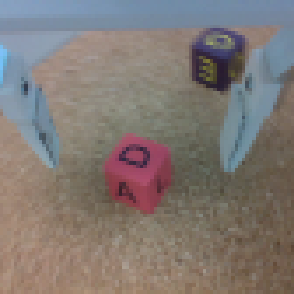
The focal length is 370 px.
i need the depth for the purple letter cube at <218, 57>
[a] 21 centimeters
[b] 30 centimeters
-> b
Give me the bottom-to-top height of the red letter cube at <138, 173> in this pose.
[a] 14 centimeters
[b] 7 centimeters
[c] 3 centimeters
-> c
